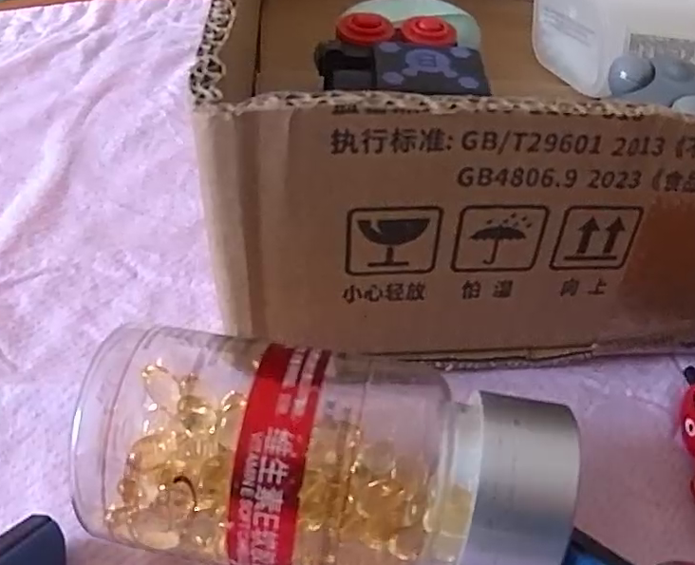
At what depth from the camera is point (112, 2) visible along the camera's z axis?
35.2 centimetres

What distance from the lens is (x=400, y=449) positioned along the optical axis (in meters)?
0.120

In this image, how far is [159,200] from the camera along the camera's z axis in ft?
0.757

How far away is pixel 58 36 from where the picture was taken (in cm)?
32.3

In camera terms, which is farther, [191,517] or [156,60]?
[156,60]

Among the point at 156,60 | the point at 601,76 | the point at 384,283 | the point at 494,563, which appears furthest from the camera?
the point at 156,60

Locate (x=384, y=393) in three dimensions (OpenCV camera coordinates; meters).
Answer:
(0.007, 0.020, 0.125)

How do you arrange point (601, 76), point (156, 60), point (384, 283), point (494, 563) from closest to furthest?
point (494, 563) < point (384, 283) < point (601, 76) < point (156, 60)

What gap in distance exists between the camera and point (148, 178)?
23.9 centimetres

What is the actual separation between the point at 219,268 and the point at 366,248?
0.033m

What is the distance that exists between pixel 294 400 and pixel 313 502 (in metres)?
0.018

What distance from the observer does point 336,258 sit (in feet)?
0.508

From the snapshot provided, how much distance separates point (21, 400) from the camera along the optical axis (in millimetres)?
169

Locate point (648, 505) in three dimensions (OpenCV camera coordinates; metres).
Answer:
(0.075, 0.053, 0.158)

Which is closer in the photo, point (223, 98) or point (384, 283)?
point (223, 98)

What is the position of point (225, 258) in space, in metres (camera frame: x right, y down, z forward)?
(-0.027, -0.005, 0.153)

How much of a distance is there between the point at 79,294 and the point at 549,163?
5.33 inches

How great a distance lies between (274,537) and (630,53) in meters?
0.213

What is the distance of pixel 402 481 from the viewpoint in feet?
0.386

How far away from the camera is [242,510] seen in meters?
0.117

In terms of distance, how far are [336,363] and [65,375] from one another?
8.6cm

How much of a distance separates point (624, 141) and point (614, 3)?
139 mm

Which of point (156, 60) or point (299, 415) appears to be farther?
point (156, 60)
